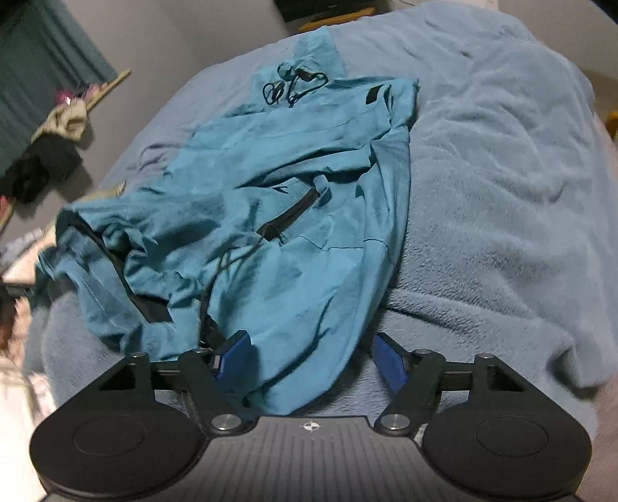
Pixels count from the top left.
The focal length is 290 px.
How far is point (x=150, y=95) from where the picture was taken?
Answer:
~1957 mm
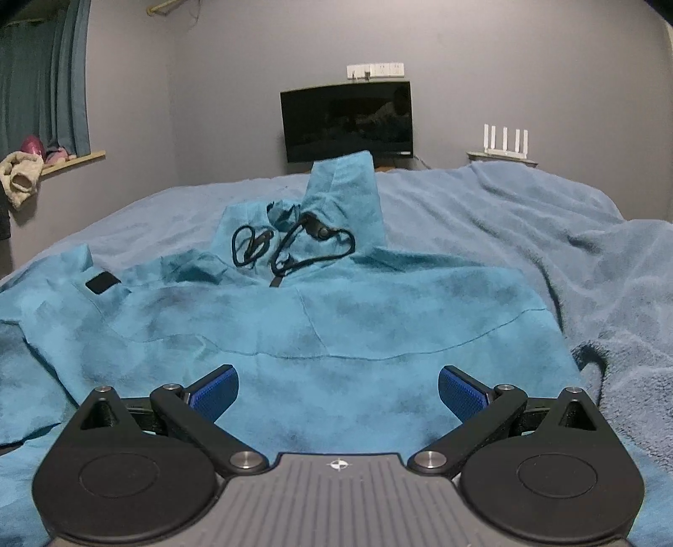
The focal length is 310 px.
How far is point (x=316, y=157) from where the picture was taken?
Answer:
~1862 mm
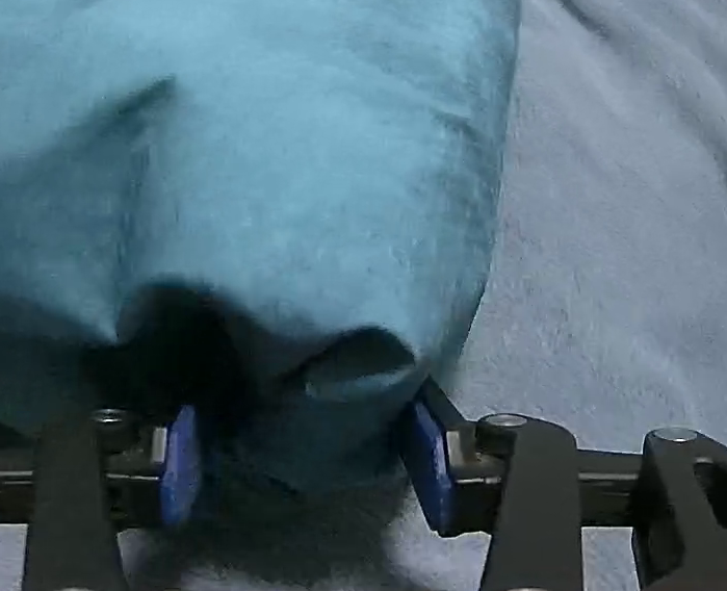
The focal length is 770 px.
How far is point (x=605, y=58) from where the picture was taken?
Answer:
~380 mm
